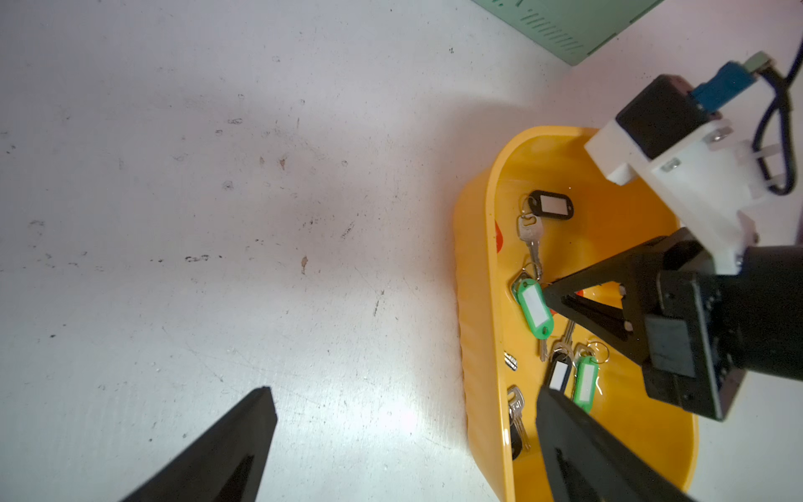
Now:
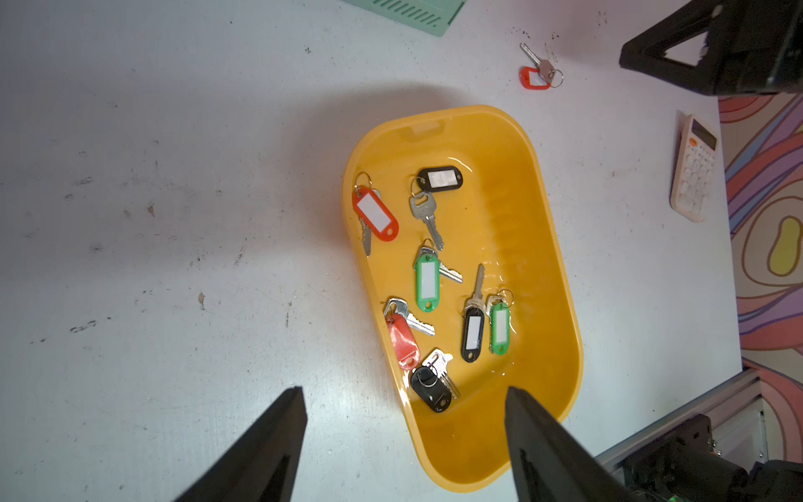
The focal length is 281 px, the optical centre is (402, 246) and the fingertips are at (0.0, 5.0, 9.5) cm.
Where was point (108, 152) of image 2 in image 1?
[261, 100]
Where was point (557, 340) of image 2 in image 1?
[642, 412]
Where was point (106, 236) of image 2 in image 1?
[239, 177]
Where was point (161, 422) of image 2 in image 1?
[237, 378]
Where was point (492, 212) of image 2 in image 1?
[597, 255]
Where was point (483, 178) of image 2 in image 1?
[597, 216]
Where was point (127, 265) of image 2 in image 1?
[249, 209]
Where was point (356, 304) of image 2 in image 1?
[444, 312]
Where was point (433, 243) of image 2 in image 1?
[534, 270]
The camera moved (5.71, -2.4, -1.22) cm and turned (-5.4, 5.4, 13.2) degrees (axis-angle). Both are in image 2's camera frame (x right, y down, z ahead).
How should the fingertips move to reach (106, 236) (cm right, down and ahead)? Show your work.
In image 1: (239, 177)
Lens distortion: small
Corrected for the turn = (239, 177) rotated by (5.4, -5.4, -13.2) degrees = (181, 189)
Parallax in x = 181 - 106 = 75 px
Pixels from centre = 181 - 402 = -221 px
Depth = (focal length * move right - pixels from centre * move ahead) / parallax = (281 * 5.71 - (-221) * (-1.22)) / 75 = (1604.51 - 269.62) / 75 = 1334.89 / 75 = 17.8 cm
Right of the camera ≈ -18.9 cm
Down from the camera ≈ -0.6 cm
Offset = (right, down, depth) - fingertips = (-18.9, -0.6, 17.8) - (0.0, 5.0, 9.5) = (-18.9, -5.6, 8.3) cm
Between the fingers? no
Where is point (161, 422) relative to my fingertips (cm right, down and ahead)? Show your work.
In image 1: (237, 378)
Lens distortion: small
Corrected for the turn = (237, 378) rotated by (5.4, -5.4, -13.2) degrees = (241, 390)
Parallax in x = 241 - 161 = 80 px
Pixels from centre = 241 - 402 = -161 px
Depth = (focal length * move right - pixels from centre * move ahead) / parallax = (281 * 5.71 - (-161) * (-1.22)) / 80 = (1604.51 - 196.42) / 80 = 1408.09 / 80 = 17.6 cm
Right of the camera ≈ -15.2 cm
Down from the camera ≈ 10.4 cm
Offset = (right, down, depth) - fingertips = (-15.2, 10.4, 17.6) - (0.0, 5.0, 9.5) = (-15.2, 5.4, 8.1) cm
Between the fingers? no
